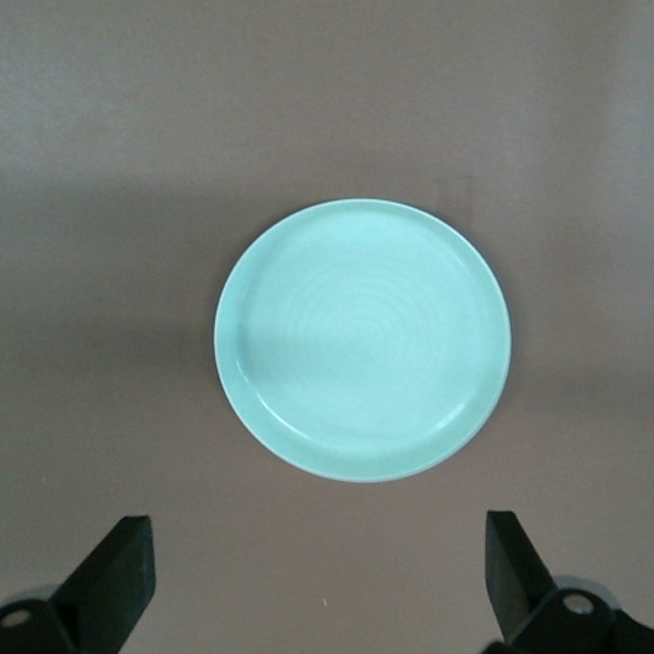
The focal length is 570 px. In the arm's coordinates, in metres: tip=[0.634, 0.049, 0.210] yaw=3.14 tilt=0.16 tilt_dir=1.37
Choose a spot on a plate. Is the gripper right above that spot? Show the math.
Plate: at (364, 333)
Spot straight below the gripper: (351, 326)
Gap right in the picture ≈ 0.008 m
Gap up in the picture ≈ -0.004 m
Picture right, in the arm's axes = (cos(yaw), sin(yaw)) = (cos(3.14), sin(3.14)) = (-1.000, 0.002)
Picture up, in the arm's axes = (-sin(yaw), cos(yaw)) = (-0.002, -1.000)
Move = gap right · picture right + gap up · picture up = 0.008 · (-1.000, 0.002) + (-0.004) · (-0.002, -1.000) = (-0.008, 0.004) m
Goal = tip + move = (0.634, 0.049) + (-0.008, 0.004) = (0.626, 0.053) m
Length of the move = √((-0.008)² + 0.004²) = 0.009 m
Lined up (within 0.02 m)? 0.009 < 0.02, so yes
